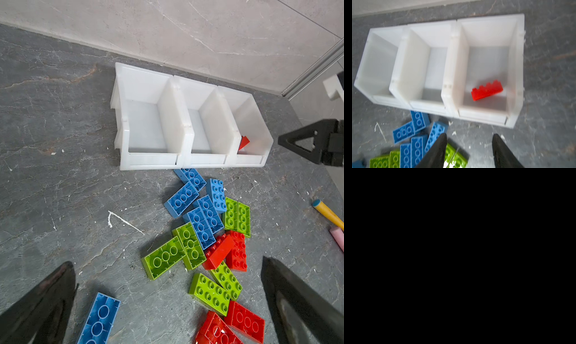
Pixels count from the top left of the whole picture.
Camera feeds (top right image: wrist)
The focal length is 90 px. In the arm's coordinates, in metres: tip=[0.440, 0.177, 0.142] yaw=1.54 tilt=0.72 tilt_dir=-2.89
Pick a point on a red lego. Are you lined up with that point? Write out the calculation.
Red lego: pixel (486, 90)
Going straight down, the gripper lands at: (480, 121)
Gap right in the image ≈ 0.014 m
Gap up in the image ≈ 0.057 m
Image right, in the arm's axes = (cos(yaw), sin(yaw)) = (cos(1.54), sin(1.54)) = (0.031, 1.000)
Image up, in the arm's axes = (-sin(yaw), cos(yaw)) = (-1.000, 0.031)
Move = gap right · image right + gap up · image up = 0.014 · (0.031, 1.000) + 0.057 · (-1.000, 0.031) = (-0.057, 0.016) m
Target = tip + move = (0.440, 0.177) + (-0.057, 0.016) = (0.383, 0.193) m
Length of the move = √((-0.057)² + 0.016²) = 0.059 m
Lined up (within 0.02 m)? 0.059 ≥ 0.02, so no
